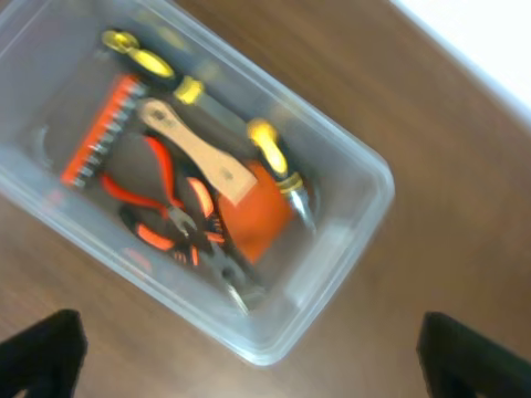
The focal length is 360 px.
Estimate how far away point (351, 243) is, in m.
0.284
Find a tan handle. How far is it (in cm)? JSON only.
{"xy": [230, 178], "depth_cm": 35.6}
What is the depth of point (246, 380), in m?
0.359
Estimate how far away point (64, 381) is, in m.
0.086
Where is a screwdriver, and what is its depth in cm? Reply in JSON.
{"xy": [262, 134], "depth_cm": 33.7}
